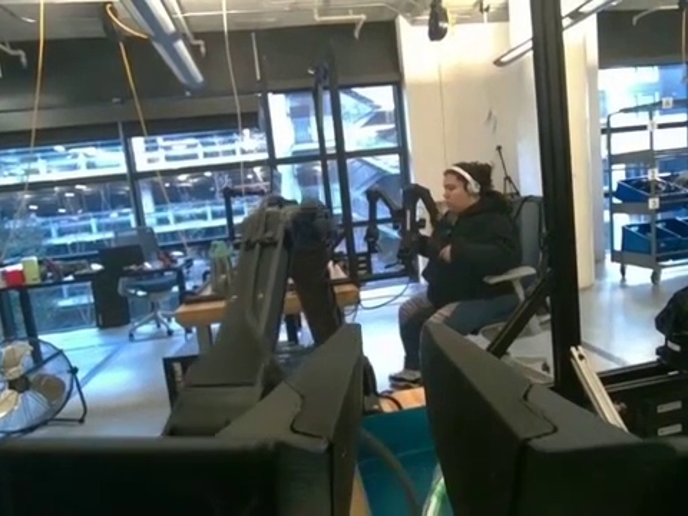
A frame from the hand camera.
What's the depth to pixel <323, 281>?
A. 0.56 m
B. 0.84 m
Answer: A.
What distance is pixel <242, 135> from the camera at?
A. 2.13 m
B. 1.00 m
C. 4.53 m
Answer: C.
I want to know how far pixel <179, 205> is from the camera.
A. 8.13 m
B. 4.46 m
C. 14.85 m
D. 27.10 m
Answer: B.
